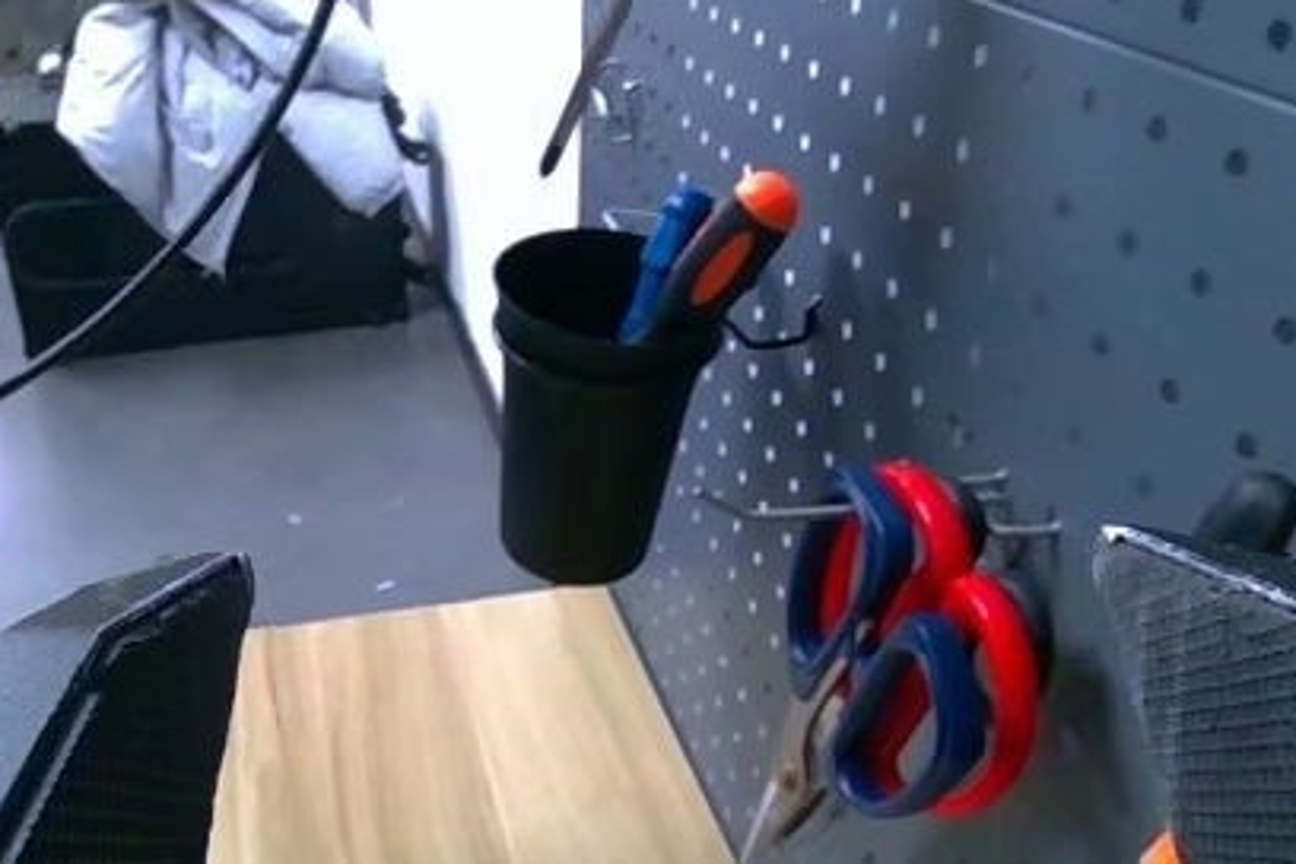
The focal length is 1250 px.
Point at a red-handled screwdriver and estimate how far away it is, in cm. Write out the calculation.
Pixel: (741, 239)
Edge pixels: (666, 338), (786, 178)
Apparent span = √((786 - 666)² + (338 - 178)²) = 200 px
True span ≈ 6.0 cm
Depth = focal length × true span / apparent span = 1250 × 6.0 / 200 = 37.5 cm
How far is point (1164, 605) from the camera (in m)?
0.097
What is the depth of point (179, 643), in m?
0.087
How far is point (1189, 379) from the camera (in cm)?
25.9
